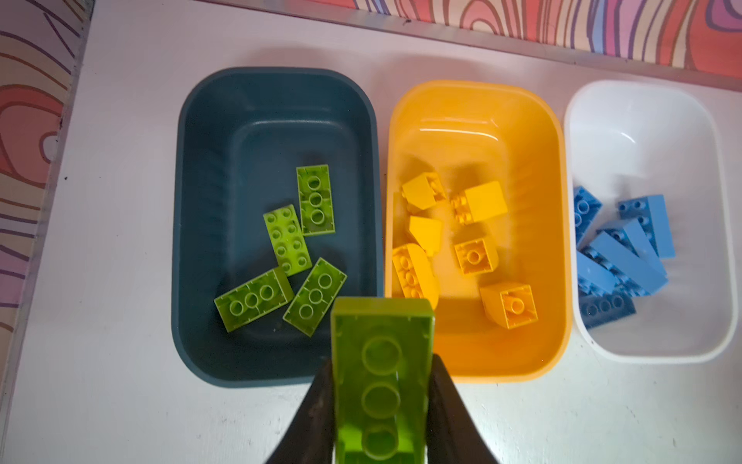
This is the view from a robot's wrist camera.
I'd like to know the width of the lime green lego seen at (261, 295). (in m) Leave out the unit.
0.033
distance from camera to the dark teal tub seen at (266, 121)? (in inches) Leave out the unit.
10.9
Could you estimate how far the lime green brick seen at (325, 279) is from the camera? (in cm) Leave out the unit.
25.7
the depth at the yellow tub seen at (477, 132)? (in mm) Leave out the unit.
297
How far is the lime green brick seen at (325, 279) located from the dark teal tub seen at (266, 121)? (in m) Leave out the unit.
0.169
